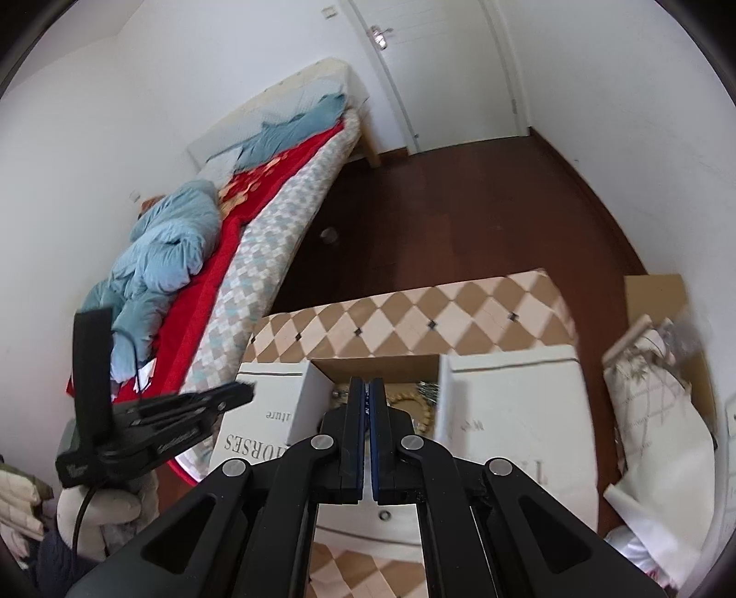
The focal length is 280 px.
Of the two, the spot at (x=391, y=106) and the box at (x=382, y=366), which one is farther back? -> the spot at (x=391, y=106)
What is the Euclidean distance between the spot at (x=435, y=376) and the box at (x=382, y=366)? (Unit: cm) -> 6.9 centimeters
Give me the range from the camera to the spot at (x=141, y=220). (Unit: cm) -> 99.7 centimeters
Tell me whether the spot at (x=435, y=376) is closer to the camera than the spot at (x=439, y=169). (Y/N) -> Y
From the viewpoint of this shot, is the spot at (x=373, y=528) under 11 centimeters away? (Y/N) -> N
